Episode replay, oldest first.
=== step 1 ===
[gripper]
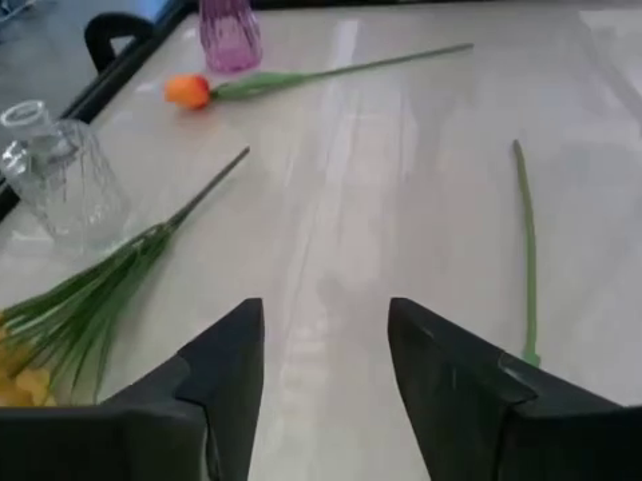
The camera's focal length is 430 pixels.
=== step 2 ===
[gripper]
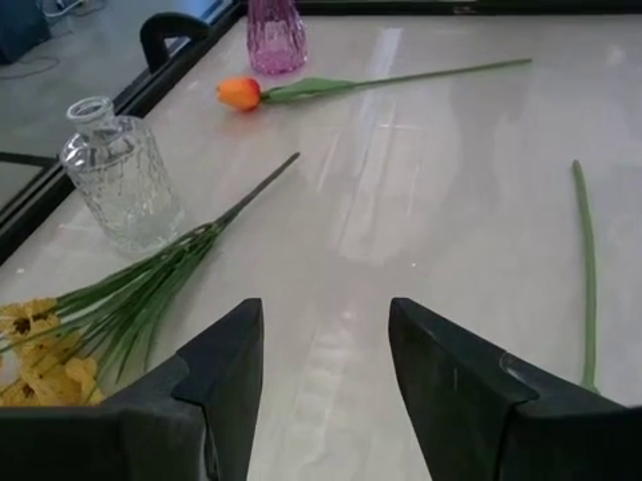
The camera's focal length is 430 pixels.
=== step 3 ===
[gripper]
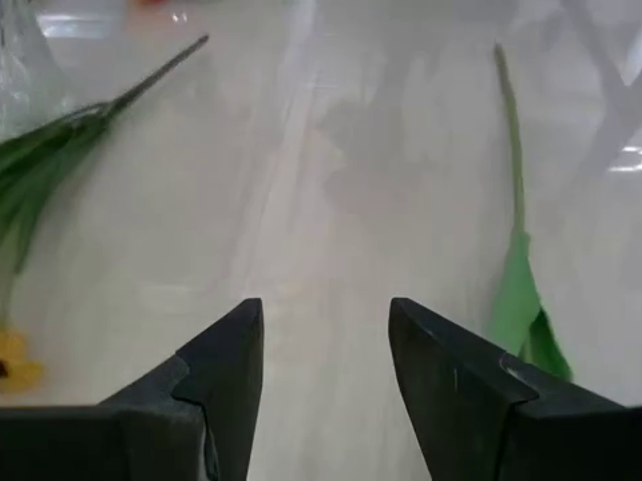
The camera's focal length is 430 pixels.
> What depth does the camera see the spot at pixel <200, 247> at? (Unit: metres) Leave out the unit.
0.214
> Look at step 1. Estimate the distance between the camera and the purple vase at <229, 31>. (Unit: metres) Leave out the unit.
0.467
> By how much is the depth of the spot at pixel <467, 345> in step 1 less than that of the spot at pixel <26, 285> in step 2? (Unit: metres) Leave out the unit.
0.229
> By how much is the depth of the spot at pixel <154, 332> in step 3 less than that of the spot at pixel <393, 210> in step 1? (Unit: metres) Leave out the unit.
0.141
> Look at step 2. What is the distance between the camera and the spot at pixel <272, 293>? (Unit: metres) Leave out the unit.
0.289
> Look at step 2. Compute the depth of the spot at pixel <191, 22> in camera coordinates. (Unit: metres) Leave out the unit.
0.549
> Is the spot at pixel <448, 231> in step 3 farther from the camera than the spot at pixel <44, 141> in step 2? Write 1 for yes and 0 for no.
0
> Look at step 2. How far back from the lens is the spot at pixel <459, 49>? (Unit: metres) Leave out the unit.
0.506
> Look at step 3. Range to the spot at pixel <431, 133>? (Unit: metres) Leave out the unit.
0.278
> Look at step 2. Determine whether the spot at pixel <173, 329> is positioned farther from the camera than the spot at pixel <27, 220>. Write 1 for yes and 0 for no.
0
